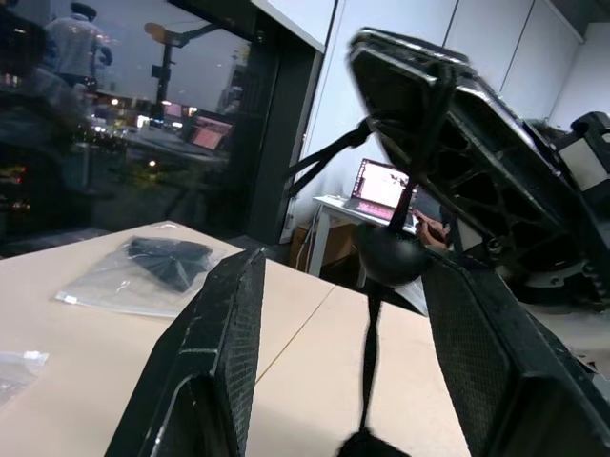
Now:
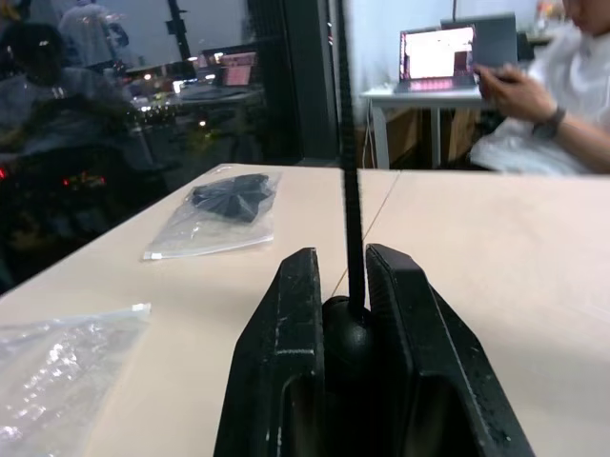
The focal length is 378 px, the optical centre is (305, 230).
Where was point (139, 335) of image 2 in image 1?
[23, 389]
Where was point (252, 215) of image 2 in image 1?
[186, 286]
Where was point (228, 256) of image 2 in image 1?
[149, 323]
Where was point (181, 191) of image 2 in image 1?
[118, 236]
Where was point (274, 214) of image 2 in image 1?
hidden
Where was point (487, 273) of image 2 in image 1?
[392, 411]
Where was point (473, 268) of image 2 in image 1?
[381, 402]
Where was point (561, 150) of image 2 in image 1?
hidden
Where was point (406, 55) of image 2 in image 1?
[362, 178]
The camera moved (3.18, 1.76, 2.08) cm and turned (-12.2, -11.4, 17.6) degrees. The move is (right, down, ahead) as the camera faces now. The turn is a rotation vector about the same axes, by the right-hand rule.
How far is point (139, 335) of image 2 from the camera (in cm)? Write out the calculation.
Match in image 1: (23, 389)
Lens distortion: small
With the camera's turn undone = (23, 389) rotated by (12.2, 11.4, -17.6) degrees = (178, 344)
Shift in x = 178 - 139 = 39 px
Pixels from centre = 178 - 305 = -127 px
Depth = (focal length * move right - pixels from centre * move ahead) / shift = (378 * 3.18 - (-127) * 2.08) / 39 = (1202.04 - (-264.16)) / 39 = 1466.2 / 39 = 37.6 cm
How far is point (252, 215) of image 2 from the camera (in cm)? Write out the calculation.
Match in image 1: (186, 286)
Lens distortion: small
With the camera's turn undone = (186, 286) rotated by (12.2, 11.4, -17.6) degrees = (274, 226)
Shift in x = 274 - 252 = 22 px
Pixels from centre = 274 - 305 = -31 px
Depth = (focal length * move right - pixels from centre * move ahead) / shift = (378 * 3.18 - (-31) * 2.08) / 22 = (1202.04 - (-64.48)) / 22 = 1266.52 / 22 = 57.6 cm
